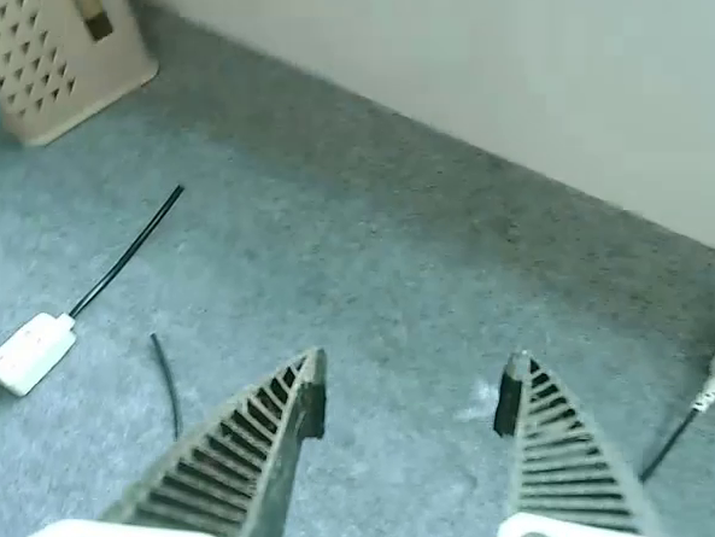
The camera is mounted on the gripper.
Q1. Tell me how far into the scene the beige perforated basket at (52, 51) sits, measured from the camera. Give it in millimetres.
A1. 462

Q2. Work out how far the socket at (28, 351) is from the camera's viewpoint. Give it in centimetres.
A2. 37.3

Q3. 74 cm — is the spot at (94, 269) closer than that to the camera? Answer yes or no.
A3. Yes.

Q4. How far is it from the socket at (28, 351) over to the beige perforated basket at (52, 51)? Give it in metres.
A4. 0.257

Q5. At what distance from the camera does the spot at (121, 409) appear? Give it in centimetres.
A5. 36.4

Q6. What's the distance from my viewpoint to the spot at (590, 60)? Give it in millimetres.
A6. 346

